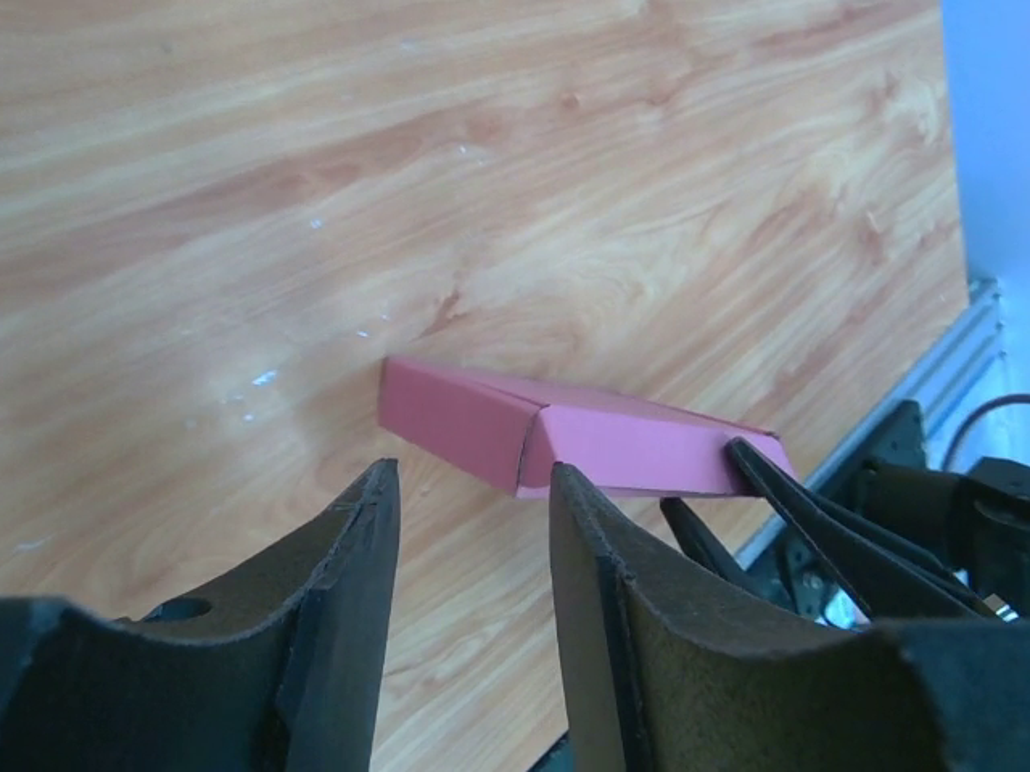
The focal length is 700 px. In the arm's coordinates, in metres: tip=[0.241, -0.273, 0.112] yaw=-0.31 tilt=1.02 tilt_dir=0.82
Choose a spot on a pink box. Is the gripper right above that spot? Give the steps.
Pink box: pixel (502, 425)
Going straight down, the gripper lands at: (295, 439)
Offset right in the picture: about 0.036 m
Offset up in the picture: about 0.007 m
Picture right, in the arm's axes = (cos(yaw), sin(yaw)) = (cos(-0.31), sin(-0.31)) = (0.952, -0.305)
Picture up, in the arm's axes = (-sin(yaw), cos(yaw)) = (0.305, 0.952)
Move = offset right * picture right + offset up * picture up = 0.036 * (0.952, -0.305) + 0.007 * (0.305, 0.952) = (0.036, -0.004) m
New position = tip + move = (0.241, -0.273) + (0.036, -0.004) = (0.277, -0.277) m
Length of the move = sqrt(0.036^2 + (-0.004)^2) = 0.036 m
Lined up (within 0.02 m)? 0.036 >= 0.02, so no
